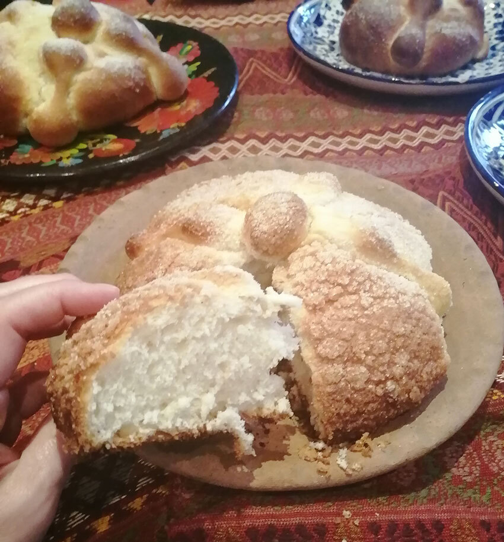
sensor-to-torn bread loaf at (330, 280) distance: 33cm
the spot at (482, 458) observed depth: 33cm
the spot at (8, 322) depth value: 32cm
the spot at (266, 370) depth from viewpoint: 32cm
the spot at (15, 430) depth (from camera): 35cm
the torn bread loaf at (330, 280) ↔ the spot at (266, 370) distance: 5cm
